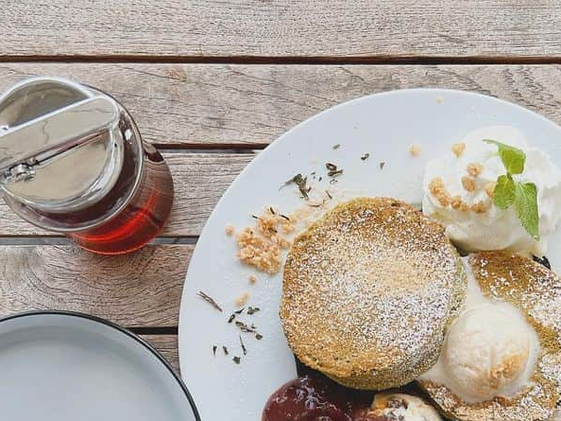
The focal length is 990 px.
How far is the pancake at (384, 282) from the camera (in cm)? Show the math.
Opposite edges: (372, 197), (372, 390)
True span ≈ 10.2 cm
Span in the image = 390 - 197 = 193 px
Depth = focal length * true span / span in the image = 990 * 10.2 / 193 = 52.3 cm
